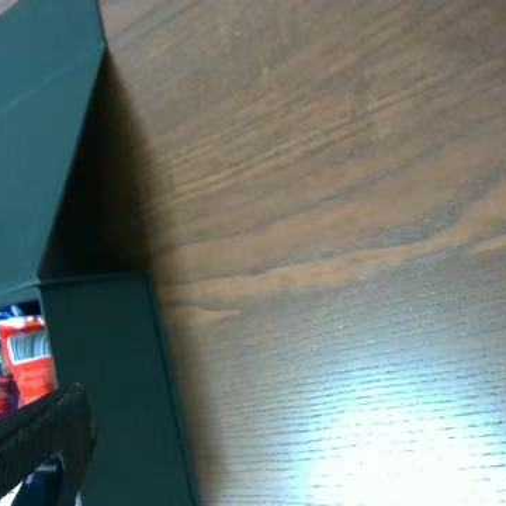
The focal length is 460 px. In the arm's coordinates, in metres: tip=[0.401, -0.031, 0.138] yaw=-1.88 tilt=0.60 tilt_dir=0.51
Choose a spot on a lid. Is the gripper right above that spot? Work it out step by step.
Lid: at (24, 68)
Going straight down, the gripper lands at: (440, 312)
Gap right in the picture ≈ -0.334 m
Gap up in the picture ≈ 0.174 m
Picture right, in the arm's axes = (cos(yaw), sin(yaw)) = (cos(-1.88), sin(-1.88)) = (-0.304, -0.953)
Picture up, in the arm's axes = (-sin(yaw), cos(yaw)) = (0.953, -0.304)
Move = gap right · picture right + gap up · picture up = -0.334 · (-0.304, -0.953) + 0.174 · (0.953, -0.304) = (0.267, 0.265) m
New position = tip + move = (0.401, -0.031) + (0.267, 0.265) = (0.668, 0.234) m
Length of the move = √(0.267² + 0.265²) = 0.376 m
Lined up (within 0.02 m)? 0.376 ≥ 0.02, so no
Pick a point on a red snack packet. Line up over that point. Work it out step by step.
Red snack packet: at (21, 331)
Going straight down, the gripper lands at: (440, 312)
Gap right in the picture ≈ -0.272 m
Gap up in the picture ≈ -0.028 m
Picture right, in the arm's axes = (cos(yaw), sin(yaw)) = (cos(-1.88), sin(-1.88)) = (-0.304, -0.953)
Picture up, in the arm's axes = (-sin(yaw), cos(yaw)) = (0.953, -0.304)
Move = gap right · picture right + gap up · picture up = -0.272 · (-0.304, -0.953) + (-0.028) · (0.953, -0.304) = (0.056, 0.268) m
New position = tip + move = (0.401, -0.031) + (0.056, 0.268) = (0.457, 0.237) m
Length of the move = √(0.056² + 0.268²) = 0.274 m
Lined up before moving (within 0.02 m)? 0.274 ≥ 0.02, so no
